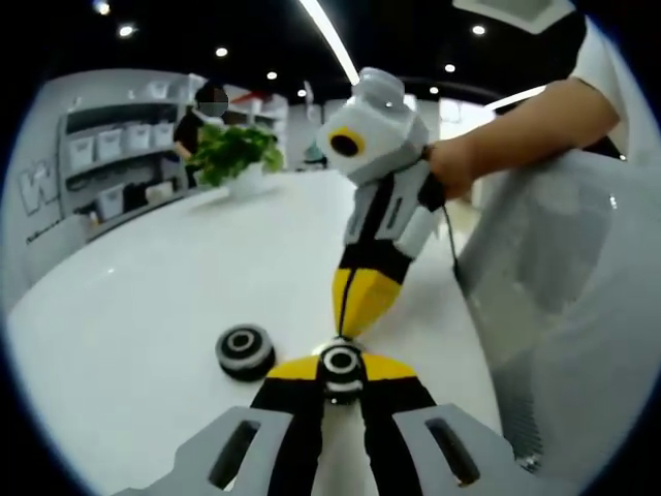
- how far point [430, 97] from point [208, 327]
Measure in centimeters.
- ~579.7 cm
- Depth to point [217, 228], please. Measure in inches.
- ~17.0 in
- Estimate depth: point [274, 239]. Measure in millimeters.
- ~359 mm
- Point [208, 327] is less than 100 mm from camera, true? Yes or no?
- no
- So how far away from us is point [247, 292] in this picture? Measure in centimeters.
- ~22.1 cm
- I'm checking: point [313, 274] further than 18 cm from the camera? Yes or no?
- yes
